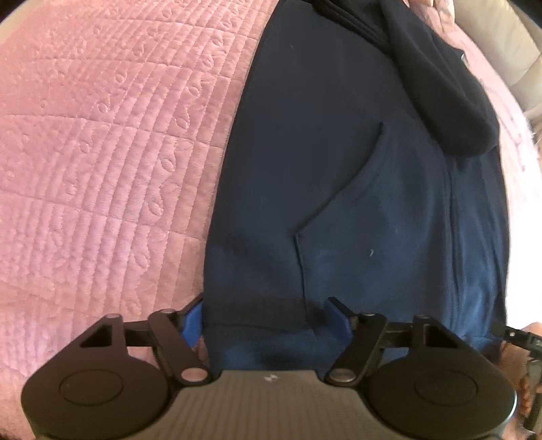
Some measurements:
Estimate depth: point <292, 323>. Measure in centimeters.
Around 15.7 cm.
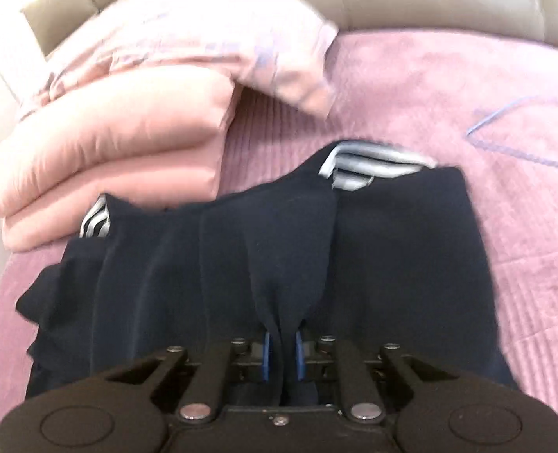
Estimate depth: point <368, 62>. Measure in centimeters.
Around 57.8 cm.
